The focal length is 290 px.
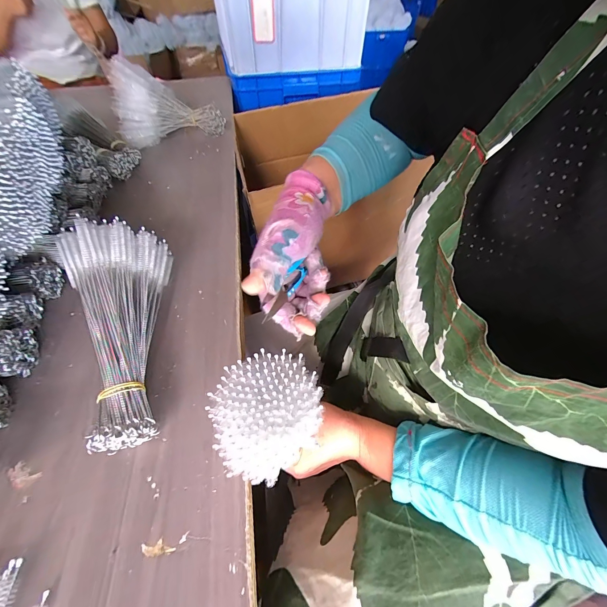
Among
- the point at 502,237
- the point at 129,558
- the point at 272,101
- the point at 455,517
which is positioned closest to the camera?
the point at 502,237

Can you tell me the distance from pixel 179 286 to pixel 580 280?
1.291 ft

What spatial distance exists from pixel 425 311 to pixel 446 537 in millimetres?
200

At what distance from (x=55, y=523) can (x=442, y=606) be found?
1.008 feet

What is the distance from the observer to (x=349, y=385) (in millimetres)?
412

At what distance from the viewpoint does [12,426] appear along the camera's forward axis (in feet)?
0.908

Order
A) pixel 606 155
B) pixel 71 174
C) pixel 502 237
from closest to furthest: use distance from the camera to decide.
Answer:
pixel 606 155 → pixel 502 237 → pixel 71 174

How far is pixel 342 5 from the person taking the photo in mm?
701

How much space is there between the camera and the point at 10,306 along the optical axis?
309 millimetres

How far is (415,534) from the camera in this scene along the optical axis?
0.805 feet

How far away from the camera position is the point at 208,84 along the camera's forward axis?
0.985 meters

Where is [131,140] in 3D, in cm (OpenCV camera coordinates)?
(-36.6, -34.8, 61.3)

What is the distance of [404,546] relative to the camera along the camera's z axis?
24.0cm

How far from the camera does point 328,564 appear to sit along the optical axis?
237mm

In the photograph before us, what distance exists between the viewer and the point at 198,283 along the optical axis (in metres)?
0.386

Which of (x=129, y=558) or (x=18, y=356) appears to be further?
(x=18, y=356)

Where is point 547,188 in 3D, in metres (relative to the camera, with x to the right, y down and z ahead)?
(0.139, -0.066, 0.160)

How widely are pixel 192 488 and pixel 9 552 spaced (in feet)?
0.432

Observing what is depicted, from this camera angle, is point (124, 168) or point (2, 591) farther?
point (124, 168)

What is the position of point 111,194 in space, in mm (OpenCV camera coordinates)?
(-358, -204, 536)

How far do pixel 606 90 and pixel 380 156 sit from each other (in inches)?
7.78

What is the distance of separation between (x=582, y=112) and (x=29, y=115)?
1.714 feet

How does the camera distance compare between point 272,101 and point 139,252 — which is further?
point 272,101
